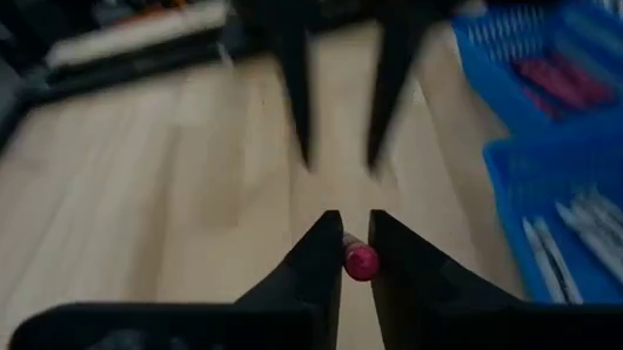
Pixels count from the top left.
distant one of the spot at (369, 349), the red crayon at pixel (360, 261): The spot at (369, 349).
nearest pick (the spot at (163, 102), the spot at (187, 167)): The spot at (187, 167).
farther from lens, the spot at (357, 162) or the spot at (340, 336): The spot at (357, 162).
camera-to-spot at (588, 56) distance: 31.6 centimetres.
